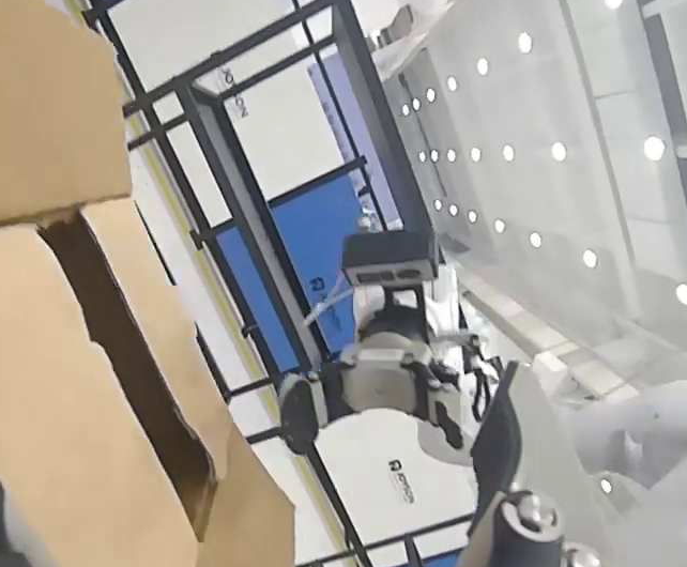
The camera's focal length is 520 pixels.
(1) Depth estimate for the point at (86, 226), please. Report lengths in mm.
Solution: It's 327 millimetres away.
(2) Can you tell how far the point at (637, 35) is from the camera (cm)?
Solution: Estimated at 507.4 centimetres.
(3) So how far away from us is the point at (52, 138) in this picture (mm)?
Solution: About 288 millimetres from the camera.
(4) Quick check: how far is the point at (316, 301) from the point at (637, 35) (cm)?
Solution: About 395.2 centimetres, straight-line.
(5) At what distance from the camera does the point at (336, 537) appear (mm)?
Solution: The depth is 3434 millimetres.
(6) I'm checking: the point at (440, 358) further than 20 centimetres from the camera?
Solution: Yes
